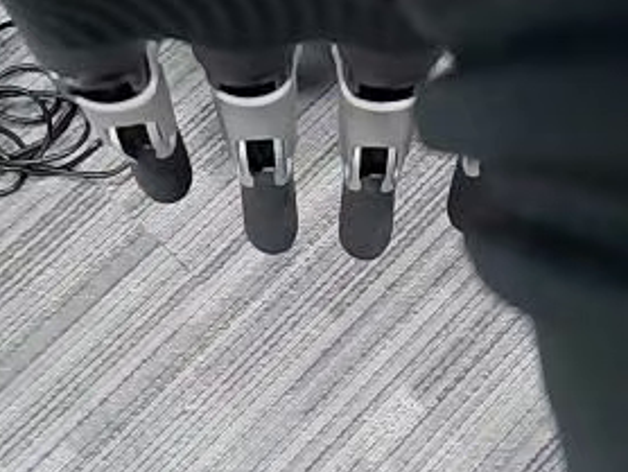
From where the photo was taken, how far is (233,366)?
59.3 centimetres

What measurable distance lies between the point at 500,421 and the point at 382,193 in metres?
0.462

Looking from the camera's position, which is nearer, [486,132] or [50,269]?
[486,132]

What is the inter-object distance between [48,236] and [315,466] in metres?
0.311

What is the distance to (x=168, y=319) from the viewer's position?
607mm

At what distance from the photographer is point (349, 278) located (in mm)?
619

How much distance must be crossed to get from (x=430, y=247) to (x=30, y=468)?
1.280ft

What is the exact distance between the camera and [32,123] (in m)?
0.664

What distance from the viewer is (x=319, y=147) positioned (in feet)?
2.171

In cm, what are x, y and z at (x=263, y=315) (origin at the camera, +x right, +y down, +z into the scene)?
(-4.6, 7.1, 60.8)

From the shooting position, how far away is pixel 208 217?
2.092ft

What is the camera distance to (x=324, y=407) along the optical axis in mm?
582

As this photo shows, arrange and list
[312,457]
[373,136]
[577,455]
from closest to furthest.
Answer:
[577,455]
[373,136]
[312,457]

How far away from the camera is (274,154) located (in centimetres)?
16.3

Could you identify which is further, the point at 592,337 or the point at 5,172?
the point at 5,172

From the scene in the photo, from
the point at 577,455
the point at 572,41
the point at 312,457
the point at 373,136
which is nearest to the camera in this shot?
the point at 572,41

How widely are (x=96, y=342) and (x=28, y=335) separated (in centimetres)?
5.8

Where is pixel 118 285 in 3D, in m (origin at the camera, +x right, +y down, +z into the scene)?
(-0.173, 0.046, 0.616)

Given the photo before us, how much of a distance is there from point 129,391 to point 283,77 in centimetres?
50.2

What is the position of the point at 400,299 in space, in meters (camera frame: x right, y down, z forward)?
(0.076, 0.058, 0.613)

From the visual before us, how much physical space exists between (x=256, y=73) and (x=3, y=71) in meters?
0.635

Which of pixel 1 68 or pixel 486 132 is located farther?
pixel 1 68

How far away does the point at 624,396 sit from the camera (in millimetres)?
70
